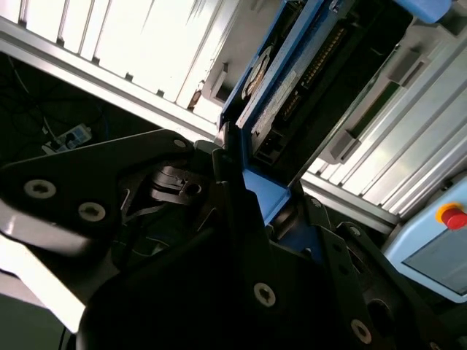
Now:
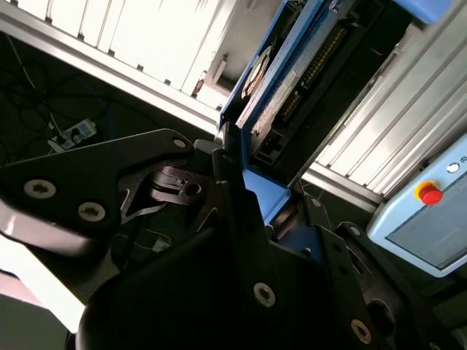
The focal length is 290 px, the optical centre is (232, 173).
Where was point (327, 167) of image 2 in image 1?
[339, 186]
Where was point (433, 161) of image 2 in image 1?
[458, 181]
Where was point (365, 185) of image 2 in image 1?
[380, 205]
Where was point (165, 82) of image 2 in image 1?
[157, 93]
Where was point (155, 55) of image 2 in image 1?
[146, 63]
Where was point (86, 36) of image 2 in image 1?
[66, 41]
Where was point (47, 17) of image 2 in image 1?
[21, 20]
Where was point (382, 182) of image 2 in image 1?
[399, 202]
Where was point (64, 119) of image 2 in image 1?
[59, 123]
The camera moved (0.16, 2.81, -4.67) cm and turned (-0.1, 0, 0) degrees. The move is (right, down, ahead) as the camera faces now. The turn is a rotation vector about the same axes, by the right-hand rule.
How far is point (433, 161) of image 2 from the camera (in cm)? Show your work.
Match in image 1: (458, 181)
Lens distortion: small
Corrected for the turn = (458, 181) rotated by (0.1, 0, 0) degrees = (458, 180)
Disparity in x = 458 − 433 = 25 px
Pixels from centre = 458 − 232 = 226 px
Depth = (focal length × move right − pixels from centre × move ahead) / disparity = (290 × 0.16 − 226 × (-4.67)) / 25 = (46.4 − (-1055.42)) / 25 = 1101.82 / 25 = 44.1 cm
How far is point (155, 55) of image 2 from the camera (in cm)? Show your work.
Match in image 1: (146, 63)
Lens distortion: small
Corrected for the turn = (146, 63) rotated by (0.1, 0, 0) degrees = (146, 62)
Disparity in x = 146 − 155 = -9 px, too small to triangulate
Depth ≈ 38.0 cm
